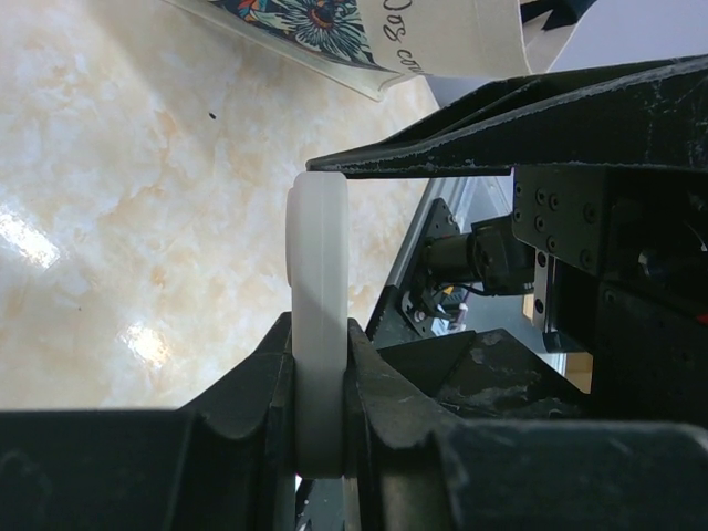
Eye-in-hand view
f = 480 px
the point at column 204, row 240 camera depth - 35 cm
the point at column 181, row 116 camera depth - 35 cm
the point at column 107, row 295 camera depth - 29 cm
